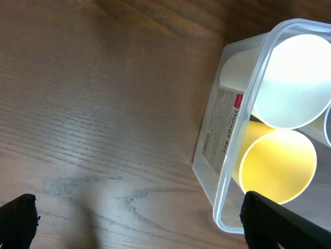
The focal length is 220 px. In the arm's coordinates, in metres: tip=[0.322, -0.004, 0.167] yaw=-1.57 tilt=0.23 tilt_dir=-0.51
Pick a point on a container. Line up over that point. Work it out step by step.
Container: at (215, 172)
Spot straight below the gripper: (117, 114)
Offset right in the image ~ 0.090 m
Offset up in the image ~ -0.040 m
Image right, in the arm's axes = (cos(yaw), sin(yaw)) = (cos(-1.57), sin(-1.57)) = (0.001, -1.000)
Image up, in the arm's axes = (-sin(yaw), cos(yaw)) = (1.000, 0.001)
Move = offset right * image right + offset up * image up = 0.090 * (0.001, -1.000) + (-0.040) * (1.000, 0.001) = (-0.040, -0.090) m
Target = tip + move = (0.322, -0.004) + (-0.040, -0.090) = (0.282, -0.094) m
Distance to move = sqrt((-0.040)**2 + (-0.090)**2) = 0.098 m
Lined up already (within 0.02 m)? 0.098 >= 0.02, so no
